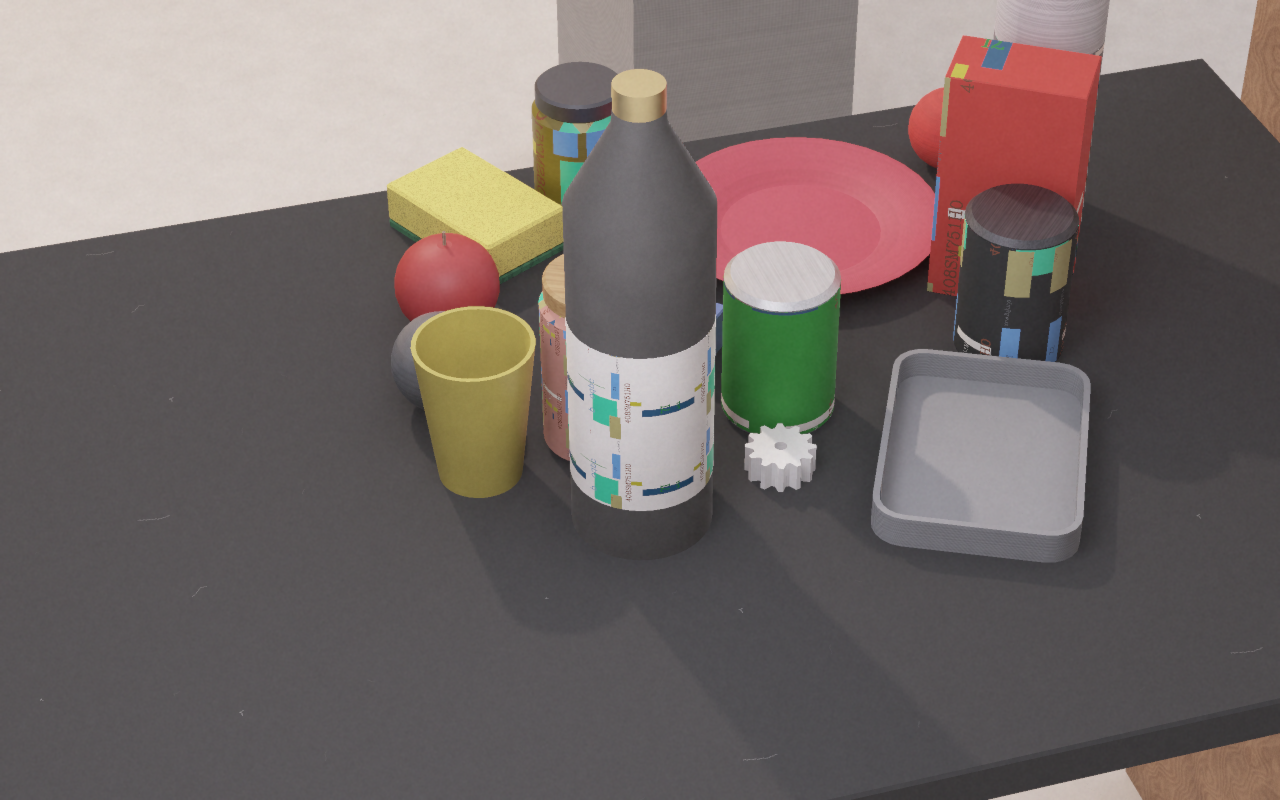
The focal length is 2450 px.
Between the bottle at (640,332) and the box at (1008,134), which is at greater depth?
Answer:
the box
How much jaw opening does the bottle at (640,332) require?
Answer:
0.09 metres
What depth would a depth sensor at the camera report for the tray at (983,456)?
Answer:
1.57 metres
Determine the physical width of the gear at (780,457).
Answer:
0.04 metres
